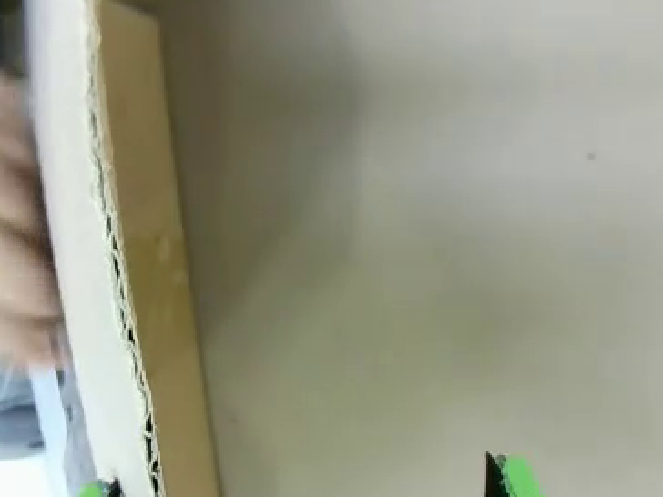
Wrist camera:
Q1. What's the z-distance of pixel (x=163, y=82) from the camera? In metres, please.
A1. 0.289 m

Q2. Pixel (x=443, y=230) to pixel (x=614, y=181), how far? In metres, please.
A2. 0.077 m

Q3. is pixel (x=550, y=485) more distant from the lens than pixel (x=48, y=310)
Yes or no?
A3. Yes

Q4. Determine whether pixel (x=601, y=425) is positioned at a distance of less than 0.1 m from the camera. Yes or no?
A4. No

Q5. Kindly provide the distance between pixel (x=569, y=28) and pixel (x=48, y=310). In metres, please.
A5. 0.229 m

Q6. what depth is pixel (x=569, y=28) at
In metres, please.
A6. 0.259 m

